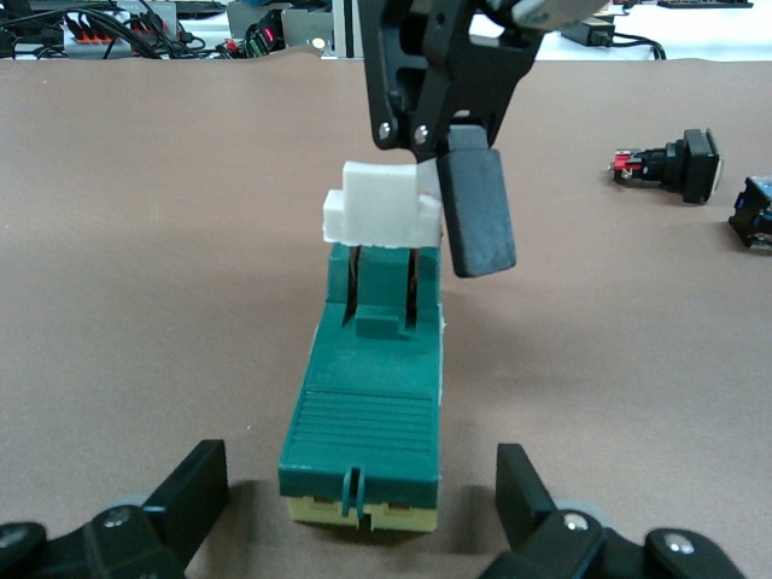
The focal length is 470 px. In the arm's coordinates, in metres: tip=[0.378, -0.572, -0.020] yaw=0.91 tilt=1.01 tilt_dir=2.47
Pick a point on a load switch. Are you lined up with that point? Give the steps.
Load switch: pixel (368, 398)
Where the gripper would land, going straight down: (360, 471)
Offset right in the image ≈ 0.004 m
Offset up in the image ≈ 0.000 m
Image right, in the arm's axes = (cos(yaw), sin(yaw)) = (cos(0.91), sin(0.91)) = (0.614, 0.790)
Image up, in the arm's axes = (-sin(yaw), cos(yaw)) = (-0.790, 0.614)
Move = offset right × image right + offset up × image up = 0.004 × (0.614, 0.790) + 0.000 × (-0.790, 0.614) = (0.002, 0.003) m
Target = tip + move = (0.378, -0.572) + (0.002, 0.003) = (0.380, -0.569) m
Length of the move = √(0.002² + 0.003²) = 0.004 m
Lined up (within 0.02 m)? 0.004 < 0.02, so yes
